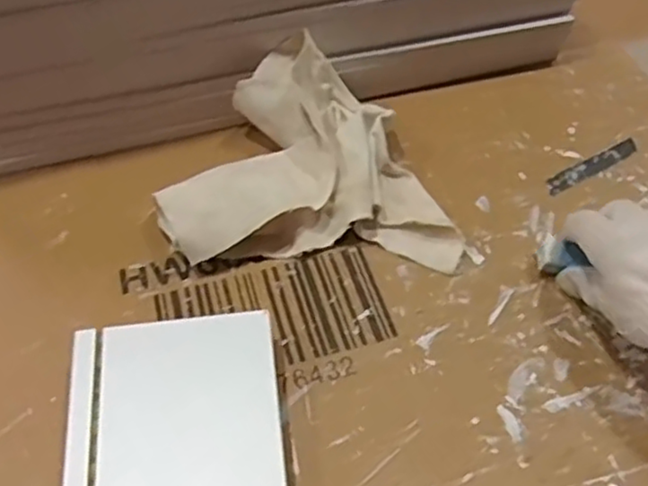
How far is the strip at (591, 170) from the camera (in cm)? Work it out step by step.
Edges: (549, 187), (635, 144)
Real size ≈ 8.0 cm
Apparent size = √((635 - 549)² + (187 - 144)²) = 96 px
Focal length ≈ 690 px
Distance from the camera = focal length · real size / apparent size = 690 · 8.0 / 96 = 57.5 cm
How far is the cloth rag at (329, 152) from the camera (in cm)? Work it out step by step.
Edges: (158, 224), (455, 224)
Real size ≈ 22.3 cm
Apparent size = 455 - 158 = 297 px
Distance from the camera = focal length · real size / apparent size = 690 · 22.3 / 297 = 51.8 cm
